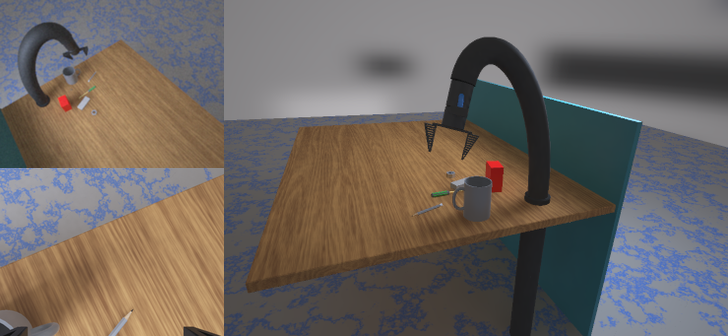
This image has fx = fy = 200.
How distant is the pencil @ (114, 332) from the surface at (24, 232)?
A) 1508 mm
B) 780 mm
B
What's the extra depth of the surface at (66, 210) beyond the surface at (223, 187)?
A) 553 mm
B) 339 mm
A
Please report how much more distance separates the camera from the surface at (3, 168) than from the surface at (208, 321).
A) 135 mm
B) 364 mm
C) 597 mm
D) 221 mm
C
How far are the surface at (1, 307) and the surface at (3, 168) from each other?
A) 459 mm
B) 946 mm
C) 659 mm
B
Camera distance of the pencil @ (114, 332)?
A) 534 mm
B) 305 mm
B
Need depth of the surface at (159, 323) from the camera.
A) 625 mm
B) 340 mm
B
